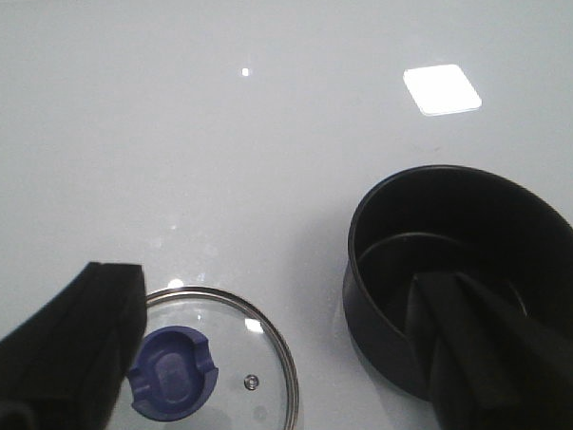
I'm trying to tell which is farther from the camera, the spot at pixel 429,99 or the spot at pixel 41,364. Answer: spot at pixel 429,99
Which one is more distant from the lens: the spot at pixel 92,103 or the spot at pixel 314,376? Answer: spot at pixel 92,103
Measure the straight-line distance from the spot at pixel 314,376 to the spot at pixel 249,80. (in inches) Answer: 14.2
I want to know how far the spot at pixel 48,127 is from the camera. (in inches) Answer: 19.9
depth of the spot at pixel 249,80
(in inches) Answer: 22.4
